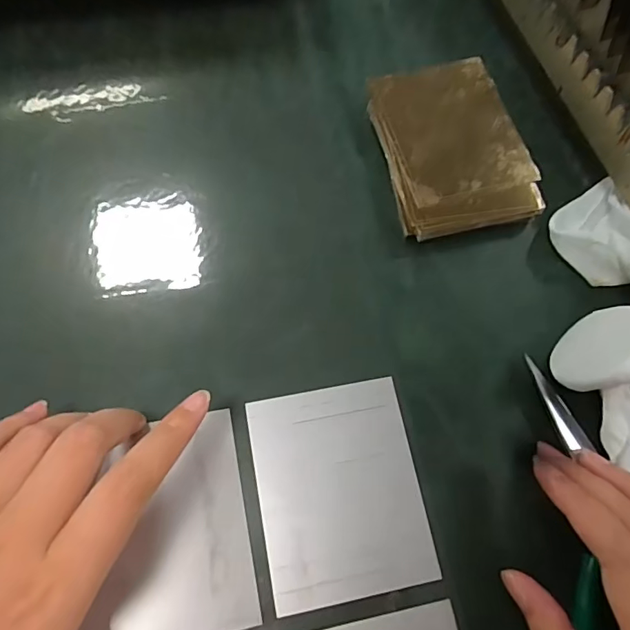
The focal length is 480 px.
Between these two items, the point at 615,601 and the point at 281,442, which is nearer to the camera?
the point at 615,601

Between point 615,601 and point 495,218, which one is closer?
point 615,601

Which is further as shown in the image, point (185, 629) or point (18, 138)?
point (18, 138)

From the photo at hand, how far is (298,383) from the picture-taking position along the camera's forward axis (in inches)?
10.27

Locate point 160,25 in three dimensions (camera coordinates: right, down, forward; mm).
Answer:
(-107, -201, 337)

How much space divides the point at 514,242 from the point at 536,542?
0.166m

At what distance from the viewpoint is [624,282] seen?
27.8 centimetres

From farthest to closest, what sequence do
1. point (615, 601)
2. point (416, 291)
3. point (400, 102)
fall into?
point (400, 102) > point (416, 291) > point (615, 601)

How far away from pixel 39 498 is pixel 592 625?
0.240 m

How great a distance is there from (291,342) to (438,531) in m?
0.121

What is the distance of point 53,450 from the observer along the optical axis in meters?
0.187

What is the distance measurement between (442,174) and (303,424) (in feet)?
0.554

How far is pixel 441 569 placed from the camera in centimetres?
23.3

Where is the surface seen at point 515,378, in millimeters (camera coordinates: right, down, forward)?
(109, 35, 265)

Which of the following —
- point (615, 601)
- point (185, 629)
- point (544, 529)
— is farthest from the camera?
point (544, 529)

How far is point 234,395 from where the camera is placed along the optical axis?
0.255m

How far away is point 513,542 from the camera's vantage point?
0.783ft

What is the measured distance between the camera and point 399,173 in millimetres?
292

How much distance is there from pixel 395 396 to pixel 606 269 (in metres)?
0.145

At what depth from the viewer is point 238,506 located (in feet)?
0.780

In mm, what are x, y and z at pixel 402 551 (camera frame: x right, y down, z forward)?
(43, 115, 236)

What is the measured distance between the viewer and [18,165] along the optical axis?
11.73 inches

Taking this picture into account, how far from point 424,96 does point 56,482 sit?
0.966ft
